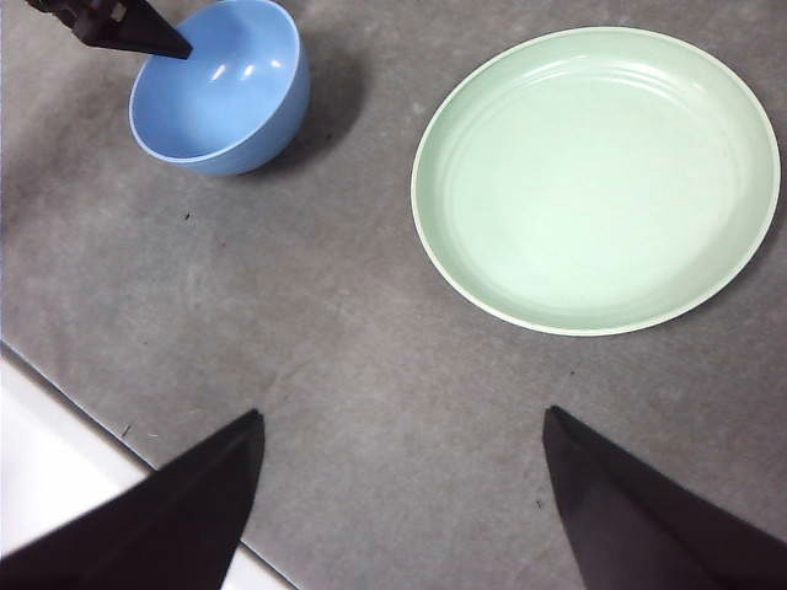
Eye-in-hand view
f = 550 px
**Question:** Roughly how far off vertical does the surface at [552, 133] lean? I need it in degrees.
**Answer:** 87°.

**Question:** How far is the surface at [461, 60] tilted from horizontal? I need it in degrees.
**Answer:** 0°.

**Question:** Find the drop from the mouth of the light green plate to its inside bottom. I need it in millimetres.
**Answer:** 21 millimetres.

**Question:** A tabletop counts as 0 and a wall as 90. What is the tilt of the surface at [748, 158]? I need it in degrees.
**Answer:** 52°.

